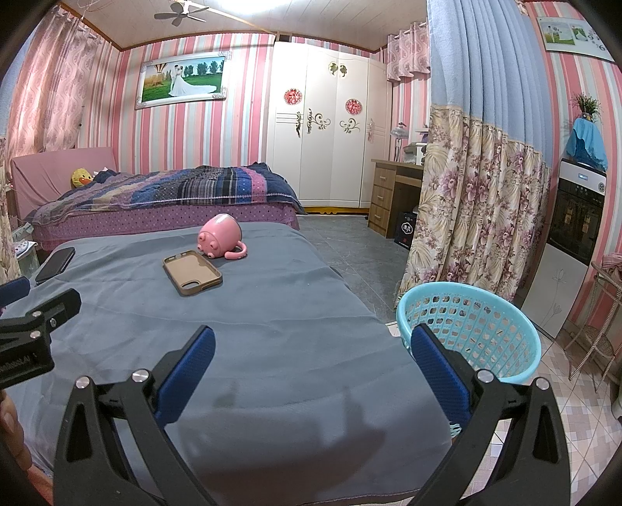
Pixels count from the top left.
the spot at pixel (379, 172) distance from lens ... 227.0 centimetres.
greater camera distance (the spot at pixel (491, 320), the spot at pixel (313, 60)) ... The spot at pixel (313, 60).
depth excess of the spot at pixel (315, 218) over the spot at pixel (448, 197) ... 194.4 centimetres.
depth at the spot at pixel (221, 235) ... 43.4 centimetres.
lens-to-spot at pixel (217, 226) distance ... 43.7 centimetres.
